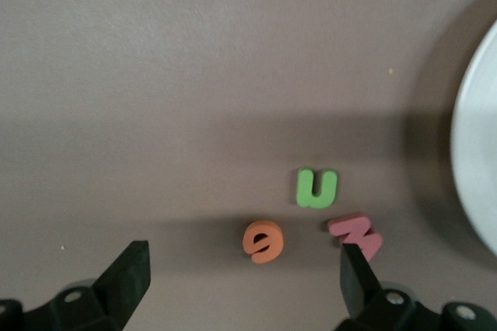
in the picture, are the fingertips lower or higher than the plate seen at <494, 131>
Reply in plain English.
The fingertips are lower in the picture.
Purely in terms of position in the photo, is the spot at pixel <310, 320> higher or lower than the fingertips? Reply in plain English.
The spot at pixel <310, 320> is lower in the photo.
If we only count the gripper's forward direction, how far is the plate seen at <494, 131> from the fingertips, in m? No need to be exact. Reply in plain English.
Projected onto the approach axis, the distance from the fingertips to the plate seen at <494, 131> comes to 0.04 meters.
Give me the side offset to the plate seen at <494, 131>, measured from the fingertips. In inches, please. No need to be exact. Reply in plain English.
The lateral move that lines the hand up with the plate seen at <494, 131> is 6 inches right.
